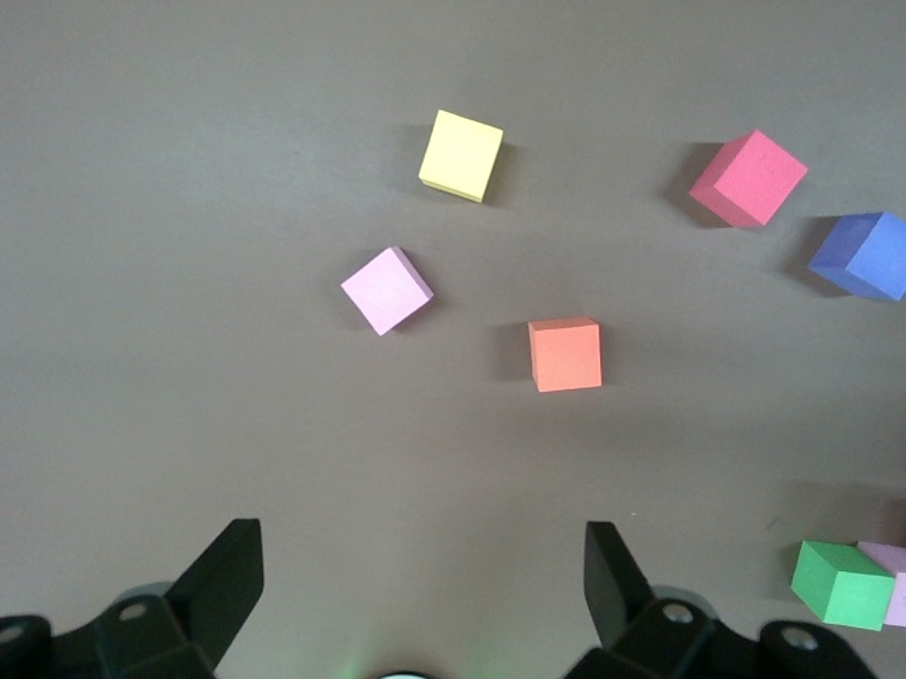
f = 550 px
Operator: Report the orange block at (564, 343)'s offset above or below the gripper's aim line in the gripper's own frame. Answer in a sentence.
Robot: You need 3.3 centimetres up.
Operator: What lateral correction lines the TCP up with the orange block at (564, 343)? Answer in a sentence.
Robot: I'd say 11.0 centimetres right.
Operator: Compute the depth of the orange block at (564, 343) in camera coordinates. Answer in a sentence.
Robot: The camera is 51.8 centimetres from the orange block at (564, 343).
